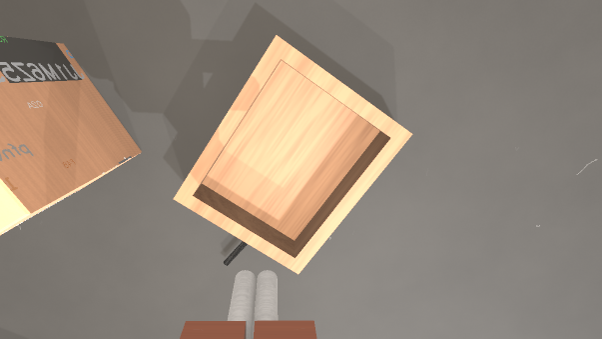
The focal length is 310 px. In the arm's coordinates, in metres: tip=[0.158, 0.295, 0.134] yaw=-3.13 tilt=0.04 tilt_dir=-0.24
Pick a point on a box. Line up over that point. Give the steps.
Box: at (29, 132)
Where the gripper would land: (266, 217)
Error right in the image ≈ -0.091 m
Error up in the image ≈ 0.064 m
Image right, in the arm's axes = (cos(yaw), sin(yaw)) = (cos(-3.13), sin(-3.13)) = (-1.000, -0.012)
Image up, in the arm's axes = (-sin(yaw), cos(yaw)) = (0.012, -1.000)
Move = error right × image right + error up × image up = -0.091 × (-1.000, -0.012) + 0.064 × (0.012, -1.000) = (0.092, -0.063) m
Target = tip + move = (0.158, 0.295) + (0.092, -0.063) = (0.250, 0.232) m
Length of the move = √(0.092² + (-0.063)²) = 0.112 m
Lined up to begin with (within 0.02 m)? 0.112 ≥ 0.02, so no
